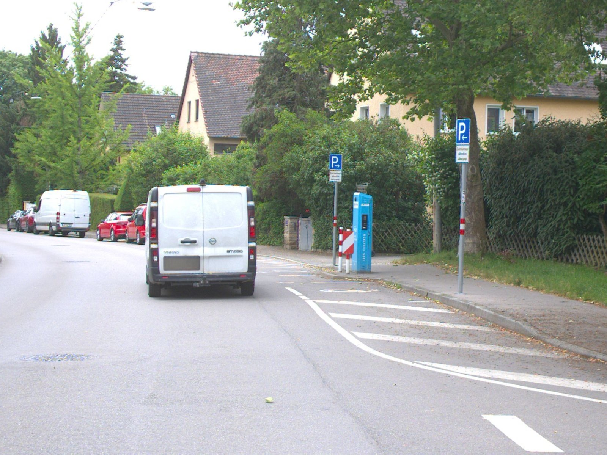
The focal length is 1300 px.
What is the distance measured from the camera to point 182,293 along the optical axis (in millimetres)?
23369

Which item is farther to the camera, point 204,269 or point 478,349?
point 204,269

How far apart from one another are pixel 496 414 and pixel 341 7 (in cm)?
1954

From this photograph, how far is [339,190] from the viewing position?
42.5 meters

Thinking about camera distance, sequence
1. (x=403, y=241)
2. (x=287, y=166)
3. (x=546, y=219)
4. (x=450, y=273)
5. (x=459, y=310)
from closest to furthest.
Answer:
(x=459, y=310), (x=450, y=273), (x=546, y=219), (x=403, y=241), (x=287, y=166)

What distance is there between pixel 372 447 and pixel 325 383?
122 inches

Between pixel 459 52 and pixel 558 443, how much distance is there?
21.4 metres

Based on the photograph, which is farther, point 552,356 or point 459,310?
point 459,310

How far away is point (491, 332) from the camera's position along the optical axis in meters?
17.0

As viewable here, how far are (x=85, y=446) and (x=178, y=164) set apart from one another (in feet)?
207

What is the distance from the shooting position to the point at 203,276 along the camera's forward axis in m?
21.3

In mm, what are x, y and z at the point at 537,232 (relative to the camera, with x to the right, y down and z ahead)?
(5753, 112, 32010)

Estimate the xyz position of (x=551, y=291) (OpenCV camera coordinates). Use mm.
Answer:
(4425, 1131, 23225)

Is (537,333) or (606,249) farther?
(606,249)

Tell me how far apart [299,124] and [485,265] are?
17825 mm

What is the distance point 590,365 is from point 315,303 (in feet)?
27.1

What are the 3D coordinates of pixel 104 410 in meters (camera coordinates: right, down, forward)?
(-1.52, 1.39, 9.95)

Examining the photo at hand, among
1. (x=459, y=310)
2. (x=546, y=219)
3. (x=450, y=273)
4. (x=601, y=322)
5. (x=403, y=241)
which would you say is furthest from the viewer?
(x=403, y=241)

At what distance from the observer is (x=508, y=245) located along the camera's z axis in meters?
33.4

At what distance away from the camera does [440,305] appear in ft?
69.8

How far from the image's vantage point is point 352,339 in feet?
51.6

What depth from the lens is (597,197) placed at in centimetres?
2985

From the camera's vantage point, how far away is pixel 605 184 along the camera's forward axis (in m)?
29.5
